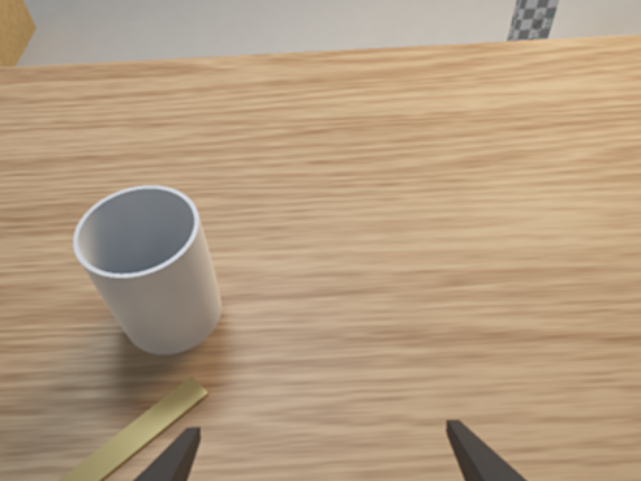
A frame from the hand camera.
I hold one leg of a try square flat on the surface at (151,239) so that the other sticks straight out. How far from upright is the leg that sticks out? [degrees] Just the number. 89
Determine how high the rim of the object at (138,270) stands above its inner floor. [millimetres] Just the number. 109
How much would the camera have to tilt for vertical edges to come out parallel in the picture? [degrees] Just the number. 49
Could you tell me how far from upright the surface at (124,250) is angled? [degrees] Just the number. 1
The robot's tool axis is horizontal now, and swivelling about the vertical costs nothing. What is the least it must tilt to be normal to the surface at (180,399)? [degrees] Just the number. 90
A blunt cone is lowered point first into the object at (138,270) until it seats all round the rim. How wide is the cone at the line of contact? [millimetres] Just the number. 89
